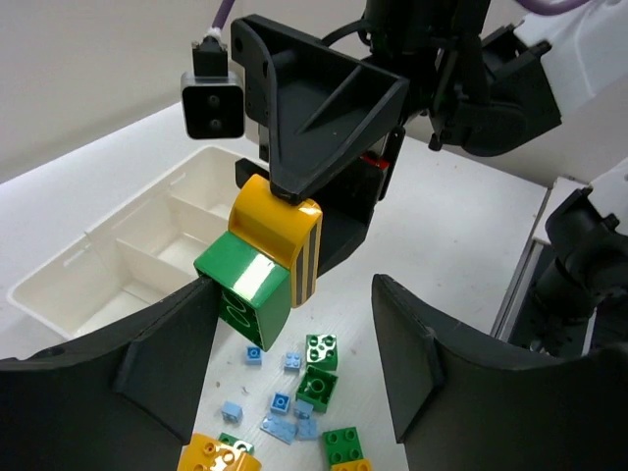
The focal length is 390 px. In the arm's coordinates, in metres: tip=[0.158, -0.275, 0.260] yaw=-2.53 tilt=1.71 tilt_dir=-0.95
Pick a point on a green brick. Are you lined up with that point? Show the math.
Green brick: pixel (256, 299)
Going straight down, the gripper lands at: (301, 282)
Gap right in the picture ≈ -0.015 m
Gap up in the picture ≈ -0.015 m
Picture right, in the arm's axes = (cos(yaw), sin(yaw)) = (cos(-2.53), sin(-2.53)) = (-0.819, -0.574)
Picture up, in the arm's axes = (-sin(yaw), cos(yaw)) = (0.574, -0.819)
Move = gap right × picture right + gap up × picture up = -0.015 × (-0.819, -0.574) + (-0.015) × (0.574, -0.819) = (0.004, 0.021) m
Goal = tip + move = (0.158, -0.275) + (0.004, 0.021) = (0.162, -0.254) m
Distance to move = √(0.004² + 0.021²) = 0.021 m
Lined up (within 0.02 m)? 0.021 ≥ 0.02, so no
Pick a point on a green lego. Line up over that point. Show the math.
Green lego: pixel (317, 385)
Going straight down, the gripper lands at: (301, 282)
Gap right in the picture ≈ 0.015 m
Gap up in the picture ≈ 0.076 m, after correcting for the viewing angle (in raw pixels, the point is below the landing spot)
Picture right, in the arm's axes = (cos(yaw), sin(yaw)) = (cos(-2.53), sin(-2.53)) = (-0.819, -0.574)
Picture up, in the arm's axes = (-sin(yaw), cos(yaw)) = (0.574, -0.819)
Move = gap right × picture right + gap up × picture up = 0.015 × (-0.819, -0.574) + 0.076 × (0.574, -0.819) = (0.031, -0.071) m
Goal = tip + move = (0.158, -0.275) + (0.031, -0.071) = (0.189, -0.346) m
Distance to move = √(0.031² + (-0.071)²) = 0.077 m
Lined up already (within 0.02 m)? 0.077 ≥ 0.02, so no
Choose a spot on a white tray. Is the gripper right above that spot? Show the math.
White tray: pixel (133, 259)
Going straight down, the gripper lands at: (301, 282)
Gap right in the picture ≈ -0.190 m
Gap up in the picture ≈ 0.199 m
Picture right, in the arm's axes = (cos(yaw), sin(yaw)) = (cos(-2.53), sin(-2.53)) = (-0.819, -0.574)
Picture up, in the arm's axes = (-sin(yaw), cos(yaw)) = (0.574, -0.819)
Move = gap right × picture right + gap up × picture up = -0.190 × (-0.819, -0.574) + 0.199 × (0.574, -0.819) = (0.270, -0.054) m
Goal = tip + move = (0.158, -0.275) + (0.270, -0.054) = (0.428, -0.329) m
Distance to move = √(0.270² + (-0.054)²) = 0.275 m
Lined up (within 0.02 m)? 0.275 ≥ 0.02, so no
